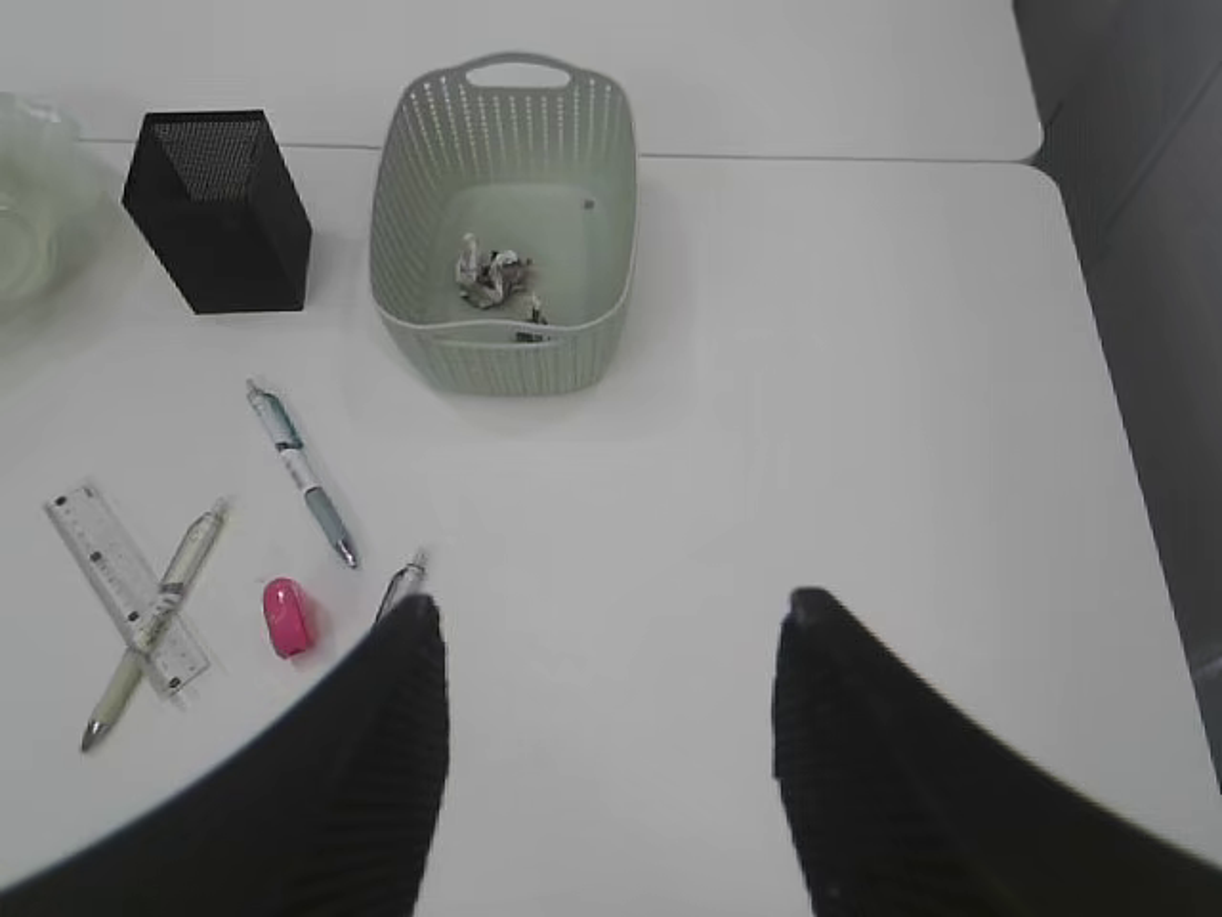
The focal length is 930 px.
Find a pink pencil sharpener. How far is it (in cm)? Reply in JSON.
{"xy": [287, 602], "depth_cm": 49.9}
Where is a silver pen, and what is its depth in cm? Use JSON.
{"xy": [197, 543], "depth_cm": 54.4}
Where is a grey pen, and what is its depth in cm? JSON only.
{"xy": [270, 409], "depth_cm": 58.8}
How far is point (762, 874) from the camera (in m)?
0.468
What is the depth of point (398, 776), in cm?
9.6
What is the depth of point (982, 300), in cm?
63.3
